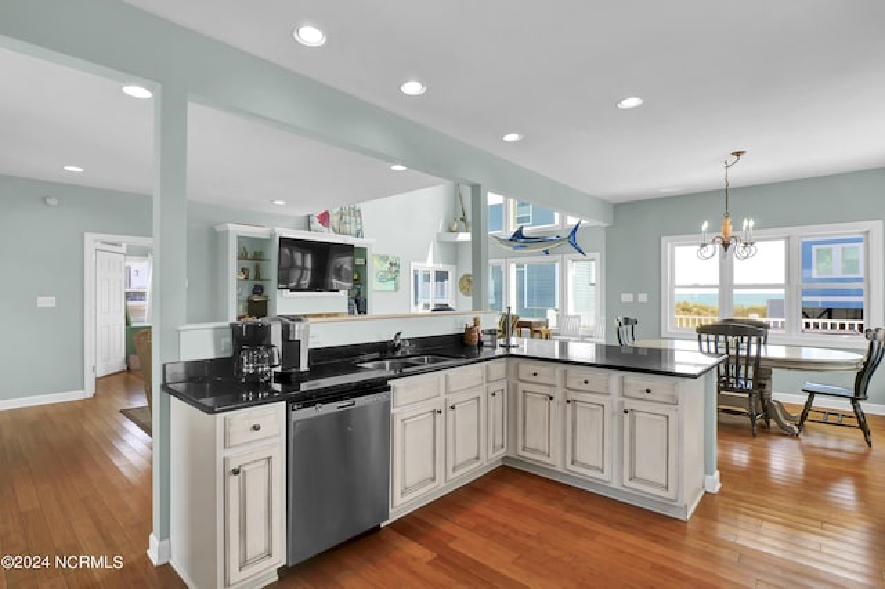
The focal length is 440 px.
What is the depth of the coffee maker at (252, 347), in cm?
225.4
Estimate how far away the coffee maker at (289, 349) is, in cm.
234.2
